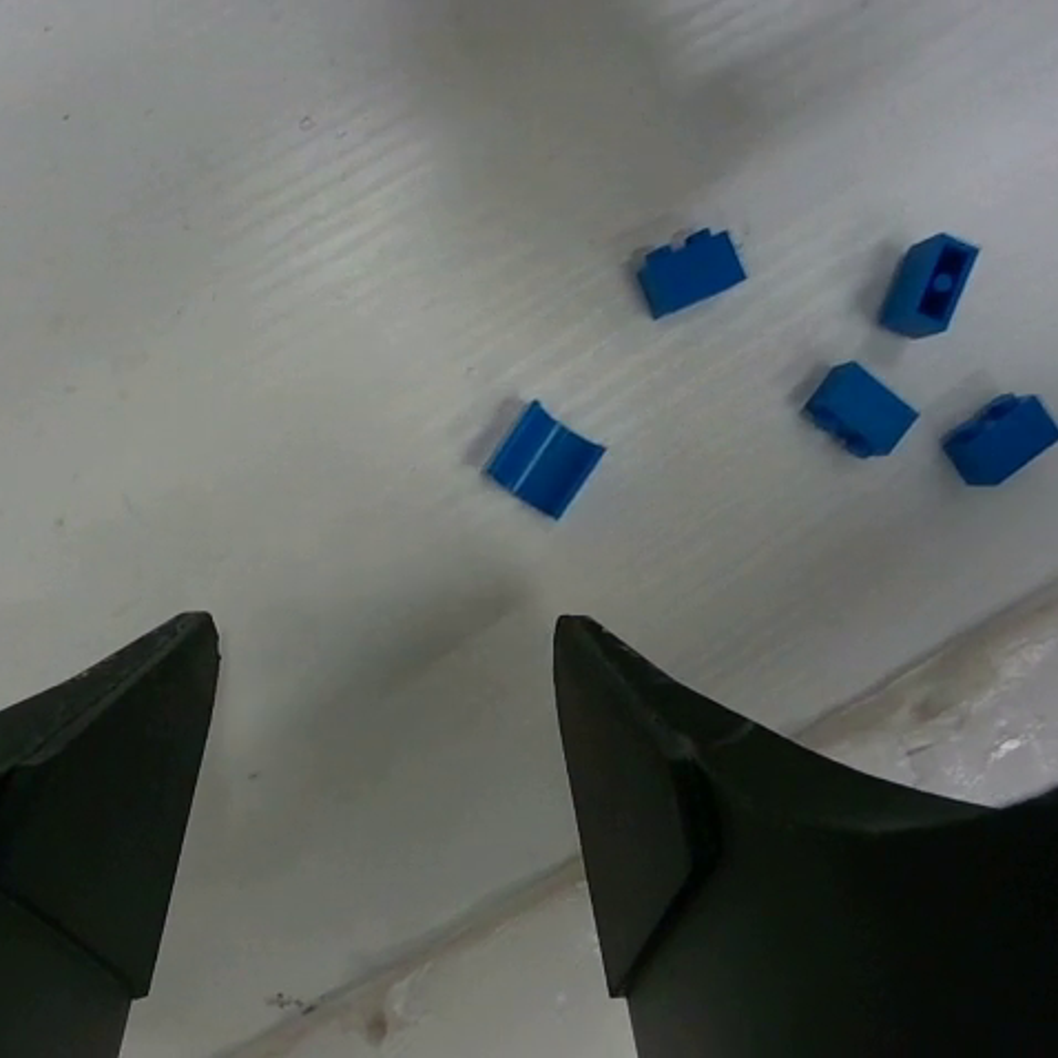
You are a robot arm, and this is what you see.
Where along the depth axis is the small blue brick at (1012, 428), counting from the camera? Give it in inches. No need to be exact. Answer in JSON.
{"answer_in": 6}

